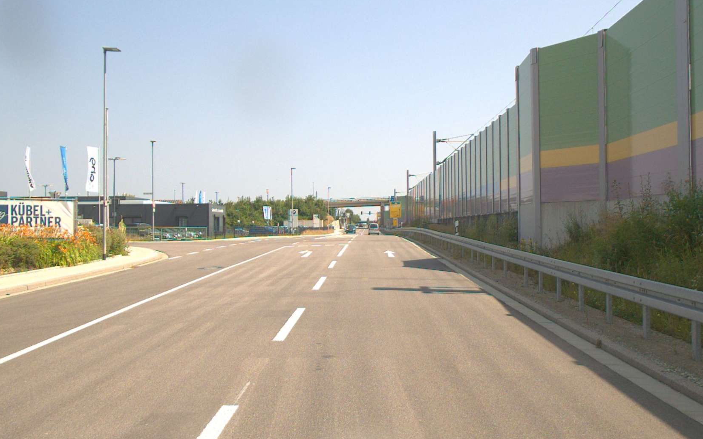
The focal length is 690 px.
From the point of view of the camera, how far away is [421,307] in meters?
11.9

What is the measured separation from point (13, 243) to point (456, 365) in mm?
16962

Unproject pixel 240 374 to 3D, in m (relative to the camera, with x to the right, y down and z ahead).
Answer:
(-1.09, 1.46, 6.83)

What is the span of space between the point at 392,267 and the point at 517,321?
10906 mm

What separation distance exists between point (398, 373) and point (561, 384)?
5.21 ft

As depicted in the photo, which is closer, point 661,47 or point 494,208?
point 661,47

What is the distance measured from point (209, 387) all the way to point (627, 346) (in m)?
4.94

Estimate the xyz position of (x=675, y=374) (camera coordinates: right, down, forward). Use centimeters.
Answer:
(319, 145, 667)

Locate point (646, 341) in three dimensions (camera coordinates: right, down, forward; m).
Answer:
(3.66, 1.44, 8.40)

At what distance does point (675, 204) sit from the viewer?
40.1ft

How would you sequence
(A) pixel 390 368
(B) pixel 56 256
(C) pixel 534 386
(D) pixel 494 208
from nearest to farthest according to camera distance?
(C) pixel 534 386 → (A) pixel 390 368 → (B) pixel 56 256 → (D) pixel 494 208

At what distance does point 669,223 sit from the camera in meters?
12.4

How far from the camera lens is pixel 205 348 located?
27.5ft

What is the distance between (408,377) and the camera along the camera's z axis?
6699 mm

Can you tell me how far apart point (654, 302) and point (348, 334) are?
3.83 metres

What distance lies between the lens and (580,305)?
11.8 m

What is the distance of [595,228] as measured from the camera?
16520 mm

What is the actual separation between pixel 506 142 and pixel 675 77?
58.7ft

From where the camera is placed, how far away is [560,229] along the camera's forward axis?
20383mm

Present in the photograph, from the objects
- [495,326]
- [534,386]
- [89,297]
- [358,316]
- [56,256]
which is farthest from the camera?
[56,256]

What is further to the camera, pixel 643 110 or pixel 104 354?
pixel 643 110

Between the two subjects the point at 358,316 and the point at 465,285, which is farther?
the point at 465,285

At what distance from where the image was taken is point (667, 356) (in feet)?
24.6
